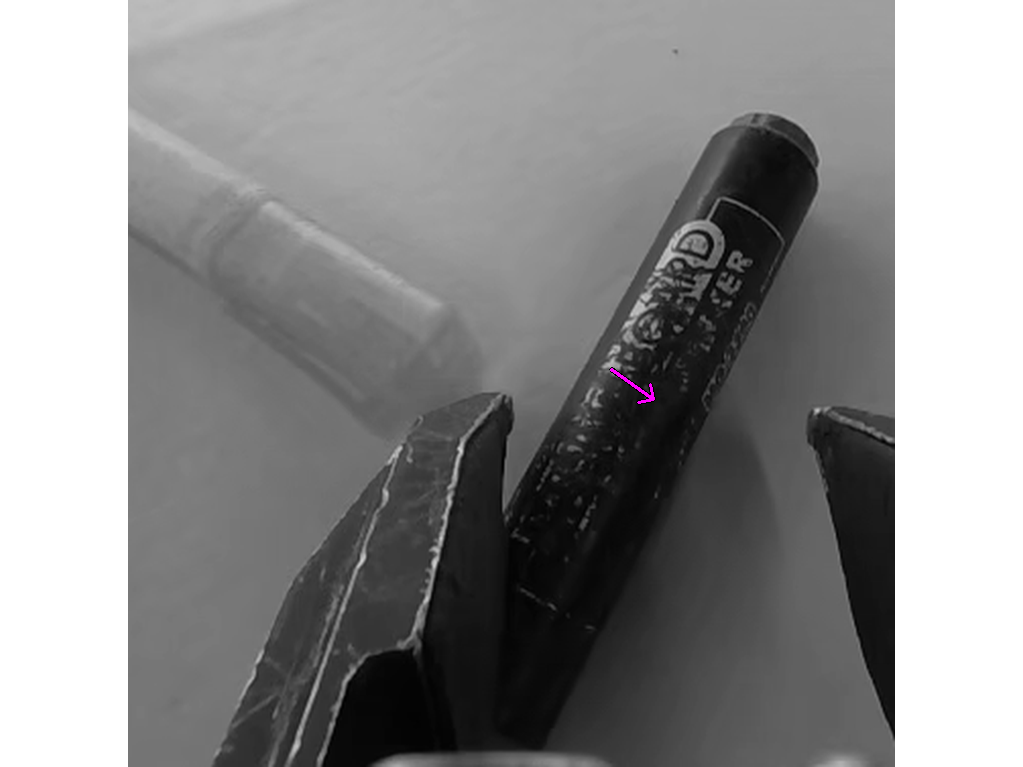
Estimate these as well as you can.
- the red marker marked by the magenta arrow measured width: 1.7cm
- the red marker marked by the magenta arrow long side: 8.3cm
